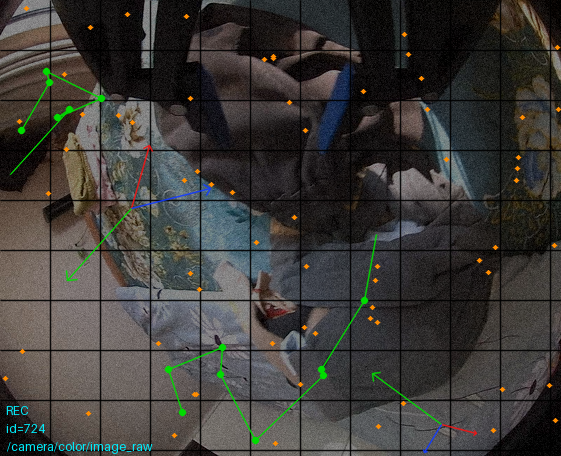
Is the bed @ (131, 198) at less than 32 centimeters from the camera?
No.
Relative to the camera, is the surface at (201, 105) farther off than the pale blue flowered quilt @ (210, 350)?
No.
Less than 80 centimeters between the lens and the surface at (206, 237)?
Yes.
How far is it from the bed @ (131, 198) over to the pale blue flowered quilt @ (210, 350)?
47.1 centimeters.
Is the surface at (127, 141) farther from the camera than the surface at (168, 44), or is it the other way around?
The surface at (127, 141).
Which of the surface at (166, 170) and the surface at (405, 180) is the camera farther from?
The surface at (166, 170).
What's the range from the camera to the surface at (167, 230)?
43.9 centimeters.
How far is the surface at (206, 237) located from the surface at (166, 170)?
15.3 centimeters.
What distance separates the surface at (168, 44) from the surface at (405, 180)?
23.9 centimeters.
